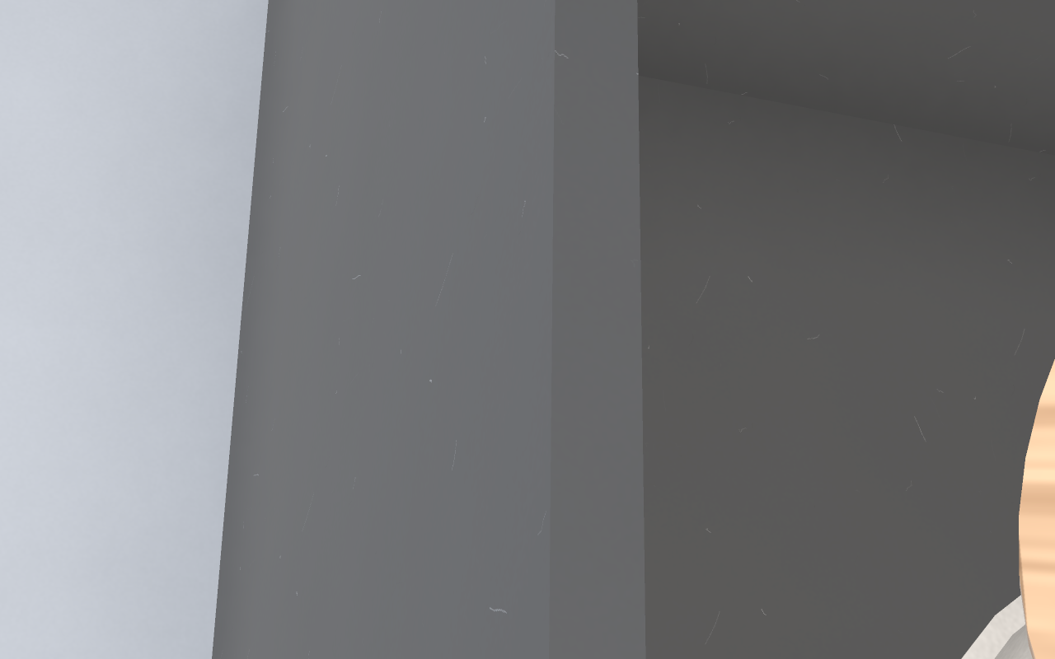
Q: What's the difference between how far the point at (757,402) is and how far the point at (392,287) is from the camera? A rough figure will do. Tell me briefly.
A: The gap is 0.14 m.
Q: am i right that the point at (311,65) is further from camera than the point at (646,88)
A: no
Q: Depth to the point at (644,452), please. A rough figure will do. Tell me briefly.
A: The point at (644,452) sits about 0.36 m away.
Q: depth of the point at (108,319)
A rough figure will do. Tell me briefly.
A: Close to 0.34 m.
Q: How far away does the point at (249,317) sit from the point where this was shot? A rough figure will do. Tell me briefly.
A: It's roughly 0.34 m from the lens.
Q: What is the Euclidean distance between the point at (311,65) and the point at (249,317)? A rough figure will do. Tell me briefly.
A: About 0.05 m, straight-line.
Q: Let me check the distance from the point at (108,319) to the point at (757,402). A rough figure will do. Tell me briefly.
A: That's roughly 0.11 m.
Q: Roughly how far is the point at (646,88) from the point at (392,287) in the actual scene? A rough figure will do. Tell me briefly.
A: Around 0.17 m, point to point.
